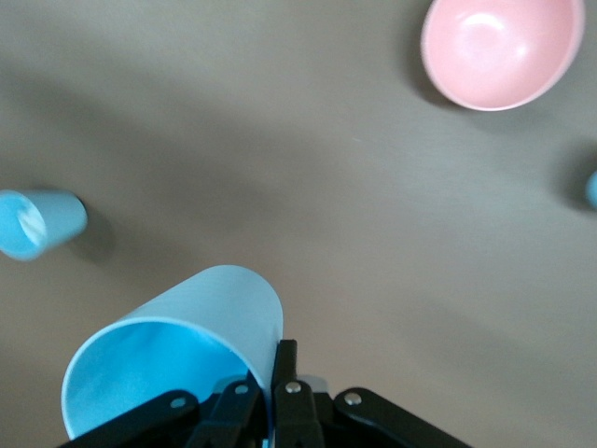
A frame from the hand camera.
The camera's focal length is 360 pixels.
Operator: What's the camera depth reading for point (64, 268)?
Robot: 51.5 cm
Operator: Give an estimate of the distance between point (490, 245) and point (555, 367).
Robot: 18.1 cm
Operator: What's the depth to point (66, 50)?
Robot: 44.3 cm
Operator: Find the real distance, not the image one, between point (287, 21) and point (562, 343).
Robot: 50.5 cm
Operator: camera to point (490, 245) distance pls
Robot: 42.7 cm
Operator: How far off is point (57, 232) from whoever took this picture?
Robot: 43.8 cm
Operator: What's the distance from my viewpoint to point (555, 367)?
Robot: 44.7 cm
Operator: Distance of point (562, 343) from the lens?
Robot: 44.0 cm
